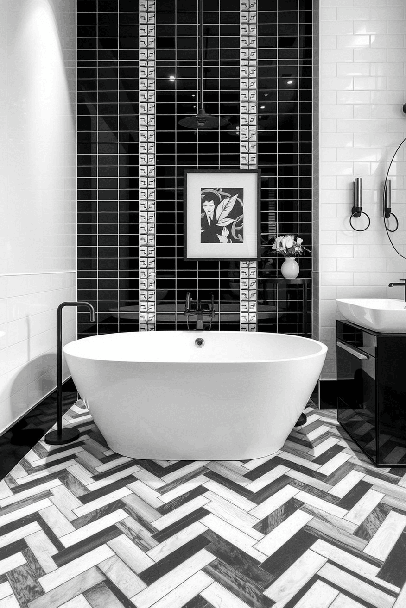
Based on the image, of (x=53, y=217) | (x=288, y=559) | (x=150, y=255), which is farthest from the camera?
(x=150, y=255)

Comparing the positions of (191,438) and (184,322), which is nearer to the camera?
(191,438)

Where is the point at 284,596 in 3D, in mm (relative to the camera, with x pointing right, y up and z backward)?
(261, -934, -1353)

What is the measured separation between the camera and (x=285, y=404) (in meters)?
2.19

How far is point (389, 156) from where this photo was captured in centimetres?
317

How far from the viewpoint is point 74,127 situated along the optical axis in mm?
3324

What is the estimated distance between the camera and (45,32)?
2.67m

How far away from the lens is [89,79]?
335cm

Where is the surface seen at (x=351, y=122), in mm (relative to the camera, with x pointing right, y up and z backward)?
(1125, 1384, -3164)

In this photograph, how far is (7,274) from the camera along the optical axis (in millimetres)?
2189

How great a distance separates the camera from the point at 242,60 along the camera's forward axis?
10.9ft

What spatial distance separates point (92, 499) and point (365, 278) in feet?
8.02

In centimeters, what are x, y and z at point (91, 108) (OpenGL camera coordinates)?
(-91, 159, -336)

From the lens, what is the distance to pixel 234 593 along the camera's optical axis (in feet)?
4.46

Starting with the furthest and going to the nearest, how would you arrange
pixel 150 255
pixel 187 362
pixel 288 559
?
pixel 150 255 > pixel 187 362 > pixel 288 559

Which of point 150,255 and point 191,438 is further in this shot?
point 150,255

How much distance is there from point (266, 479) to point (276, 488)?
10cm

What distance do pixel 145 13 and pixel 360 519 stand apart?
377cm

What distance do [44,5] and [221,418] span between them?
2804 mm

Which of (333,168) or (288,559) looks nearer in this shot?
(288,559)

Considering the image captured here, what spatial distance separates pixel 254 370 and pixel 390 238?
6.01 ft

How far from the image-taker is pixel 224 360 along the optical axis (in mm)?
3216

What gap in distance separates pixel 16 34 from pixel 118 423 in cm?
219
